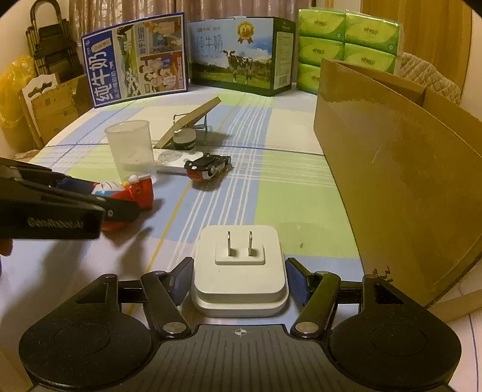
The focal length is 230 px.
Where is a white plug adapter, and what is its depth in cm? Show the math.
Position in the image: (240, 273)
Edge pixels: (193, 271), (285, 271)
Span in pixels = 285 − 193 = 92 px
Physical span ≈ 5.0 cm
Depth = focal length × physical span / span in pixels = 230 × 5.0 / 92 = 12.5 cm
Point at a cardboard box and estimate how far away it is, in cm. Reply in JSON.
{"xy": [241, 53], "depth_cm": 44.2}
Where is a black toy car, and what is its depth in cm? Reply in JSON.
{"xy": [201, 169], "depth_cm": 22.0}
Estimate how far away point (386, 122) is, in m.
0.120
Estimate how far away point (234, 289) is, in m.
0.112
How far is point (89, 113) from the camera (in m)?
0.472
